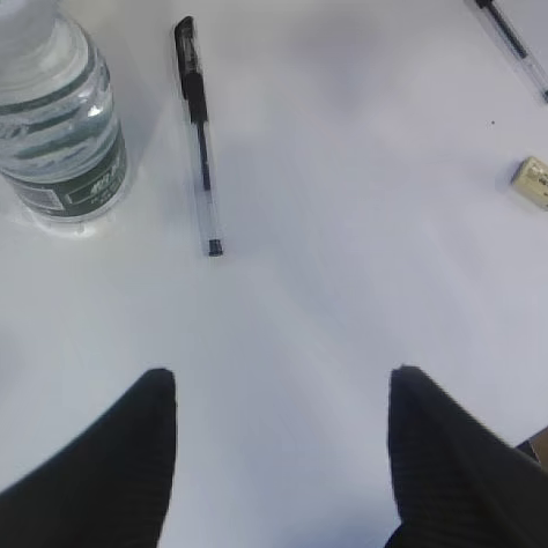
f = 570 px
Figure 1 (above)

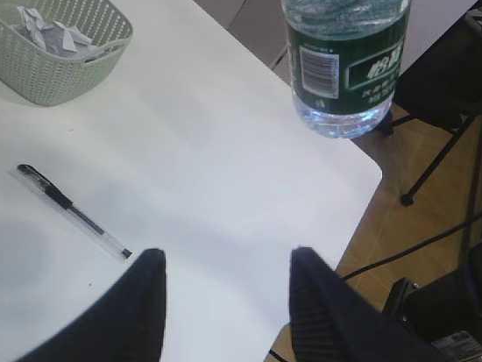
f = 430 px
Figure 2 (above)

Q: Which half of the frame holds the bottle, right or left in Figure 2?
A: Right.
